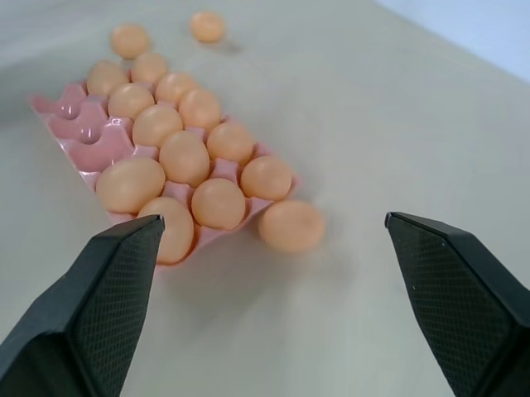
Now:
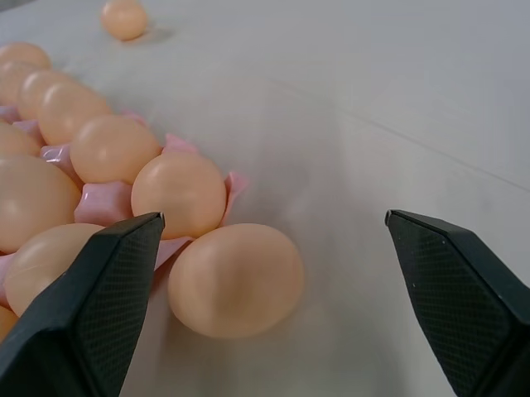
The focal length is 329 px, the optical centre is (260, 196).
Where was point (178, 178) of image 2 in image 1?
[275, 172]
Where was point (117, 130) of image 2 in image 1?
[238, 133]
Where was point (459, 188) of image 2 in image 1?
hidden
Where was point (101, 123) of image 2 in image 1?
[230, 127]
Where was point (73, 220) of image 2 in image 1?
[209, 177]
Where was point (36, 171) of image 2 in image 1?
[196, 145]
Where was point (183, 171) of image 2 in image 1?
[278, 169]
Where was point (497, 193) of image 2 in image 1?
hidden
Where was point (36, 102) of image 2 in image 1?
[173, 92]
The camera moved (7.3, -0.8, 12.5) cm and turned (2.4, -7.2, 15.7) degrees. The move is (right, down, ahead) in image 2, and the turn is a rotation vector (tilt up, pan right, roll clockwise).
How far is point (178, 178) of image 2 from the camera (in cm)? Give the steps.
Match in image 1: (275, 172)
Lens distortion: small
With the camera's turn undone = (275, 172) rotated by (-2.4, 7.2, -15.7) degrees = (311, 177)
Shift in x = 311 − 178 = 133 px
Pixels from centre = 311 − 260 = 51 px
Depth = (focal length × move right − pixels from centre × move ahead) / shift = (329 × 7.3 − 51 × 12.5) / 133 = (2401.7 − 637.5) / 133 = 1764.2 / 133 = 13.3 cm
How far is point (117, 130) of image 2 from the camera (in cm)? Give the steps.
Match in image 1: (238, 133)
Lens distortion: small
With the camera's turn undone = (238, 133) rotated by (-2.4, 7.2, -15.7) degrees = (265, 150)
Shift in x = 265 − 117 = 148 px
Pixels from centre = 265 − 260 = 5 px
Depth = (focal length × move right − pixels from centre × move ahead) / shift = (329 × 7.3 − 5 × 12.5) / 148 = (2401.7 − 62.5) / 148 = 2339.2 / 148 = 15.8 cm
